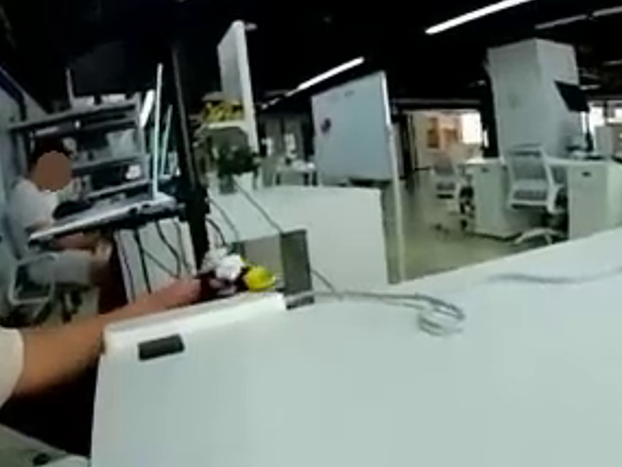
(1) Work out how far the spot at (570, 306) is from the camera's viewpoint. Answer in mm. A rough figure will do.
Solution: approx. 460 millimetres
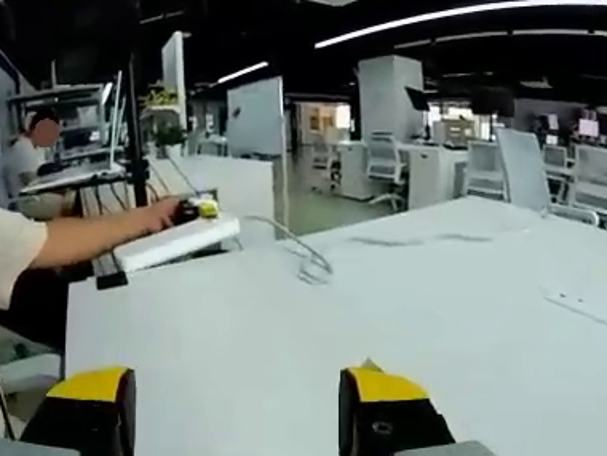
(2) Work out how far the spot at (454, 428) is from the camera's viewpoint. Answer in mm. A rough figure will do.
Solution: approx. 217 millimetres
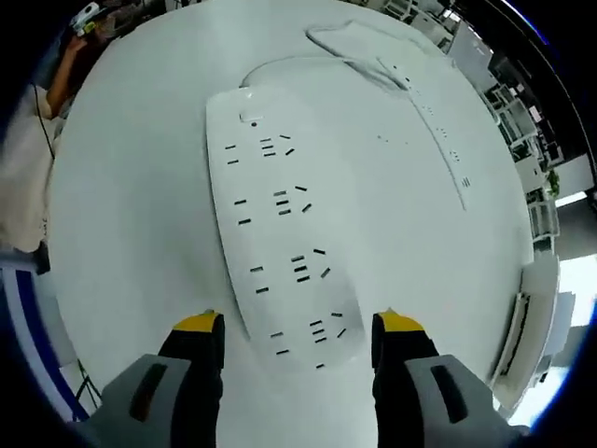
(3) Work out how far the spot at (354, 349) is from the camera's viewpoint. Answer in mm. A rough figure will do.
Solution: approx. 118 millimetres
